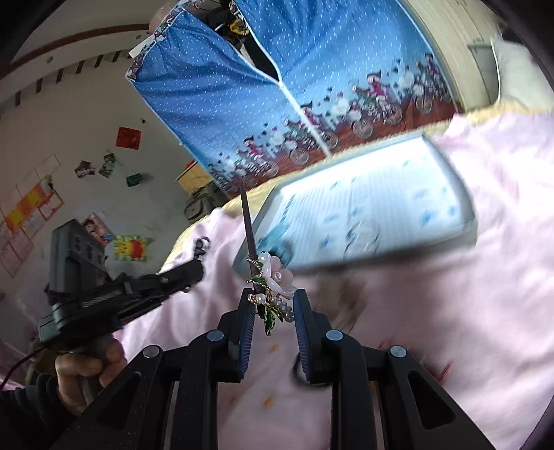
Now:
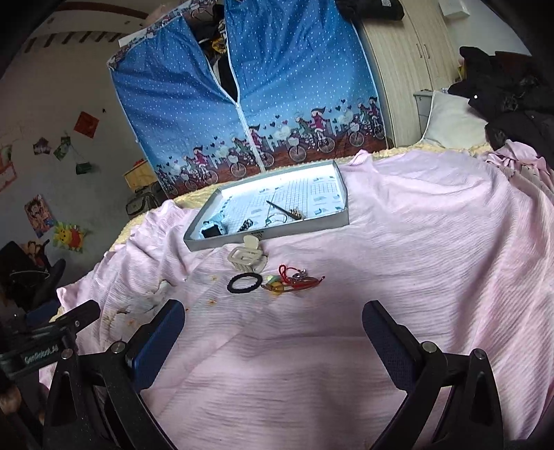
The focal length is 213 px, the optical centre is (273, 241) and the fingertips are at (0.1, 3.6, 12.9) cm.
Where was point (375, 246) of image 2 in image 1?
[520, 296]
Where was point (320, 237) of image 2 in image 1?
[440, 274]
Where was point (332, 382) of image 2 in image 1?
out of view
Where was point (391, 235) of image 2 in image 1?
[538, 271]
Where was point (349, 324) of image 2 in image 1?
out of view
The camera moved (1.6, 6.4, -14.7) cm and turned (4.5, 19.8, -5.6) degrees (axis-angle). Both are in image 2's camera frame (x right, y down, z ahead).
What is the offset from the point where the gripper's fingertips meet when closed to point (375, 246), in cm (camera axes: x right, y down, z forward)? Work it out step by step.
In image 1: (520, 296)
Lens distortion: too large to triangulate
Depth by eye ≈ 27.8 cm
Right of the camera ≈ 14.4 cm
Down from the camera ≈ 0.8 cm
Offset = (right, down, depth) - fingertips = (14.4, 0.8, 27.8) - (0.1, 3.6, 12.9) = (14.3, -2.8, 14.9) cm
Would the fingertips close on that exact spot? no
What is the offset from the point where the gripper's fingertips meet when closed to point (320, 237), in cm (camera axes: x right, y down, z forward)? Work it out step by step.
In image 1: (440, 274)
Lens distortion: too large to triangulate
Depth by eye ≈ 33.7 cm
Right of the camera ≈ 7.6 cm
Down from the camera ≈ -0.7 cm
Offset = (right, down, depth) - fingertips = (7.6, -0.7, 33.7) - (0.1, 3.6, 12.9) = (7.5, -4.3, 20.8) cm
Would the fingertips close on that exact spot? no
